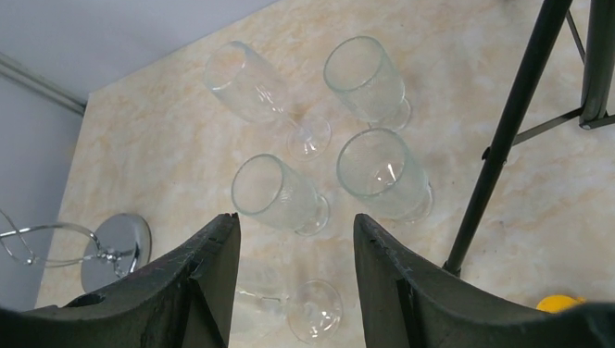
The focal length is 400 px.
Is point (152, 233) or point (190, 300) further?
point (152, 233)

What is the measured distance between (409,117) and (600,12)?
24.8 centimetres

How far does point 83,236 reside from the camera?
72.9cm

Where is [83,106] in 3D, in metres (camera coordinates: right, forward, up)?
(-0.533, 0.940, 0.160)

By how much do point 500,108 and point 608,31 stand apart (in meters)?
0.176

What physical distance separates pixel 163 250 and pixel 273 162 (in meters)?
0.296

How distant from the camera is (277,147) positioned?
22.54 inches

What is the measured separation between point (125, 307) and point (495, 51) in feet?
1.621

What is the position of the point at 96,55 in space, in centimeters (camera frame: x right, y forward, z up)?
(-43.5, 81.2, 24.5)

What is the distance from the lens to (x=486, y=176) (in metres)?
0.292

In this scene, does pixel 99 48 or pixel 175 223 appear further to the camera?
pixel 99 48

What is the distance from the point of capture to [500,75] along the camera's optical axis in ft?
1.466

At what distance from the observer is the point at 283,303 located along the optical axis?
47.8 centimetres

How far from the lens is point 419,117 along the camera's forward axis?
1.568 ft

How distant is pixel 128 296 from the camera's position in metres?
0.074

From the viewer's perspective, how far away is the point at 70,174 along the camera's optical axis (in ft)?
2.732

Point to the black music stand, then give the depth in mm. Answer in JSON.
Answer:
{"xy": [604, 25], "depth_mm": 254}

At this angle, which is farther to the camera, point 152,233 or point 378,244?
point 152,233
